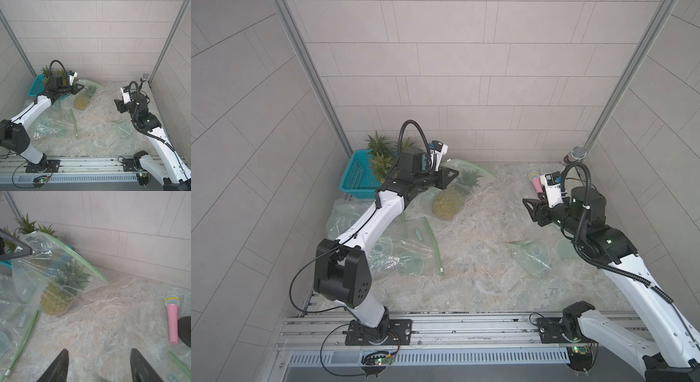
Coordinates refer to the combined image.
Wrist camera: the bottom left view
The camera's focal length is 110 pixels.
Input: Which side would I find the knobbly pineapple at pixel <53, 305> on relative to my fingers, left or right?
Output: Left
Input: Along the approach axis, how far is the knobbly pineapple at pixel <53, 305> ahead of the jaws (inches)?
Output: 10.9 in
